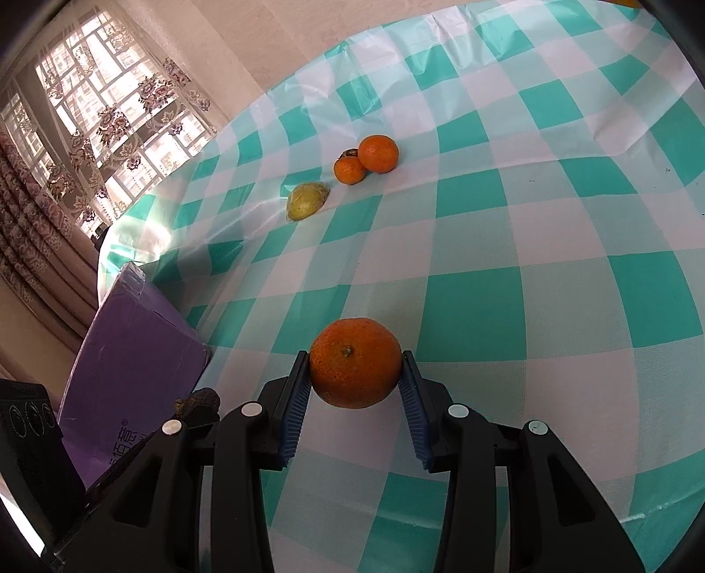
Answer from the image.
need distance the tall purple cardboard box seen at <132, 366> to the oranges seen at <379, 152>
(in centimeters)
approximately 31.5 cm
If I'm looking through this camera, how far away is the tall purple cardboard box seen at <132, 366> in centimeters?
approximately 17.1 cm
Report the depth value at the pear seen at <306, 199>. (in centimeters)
approximately 30.2 cm
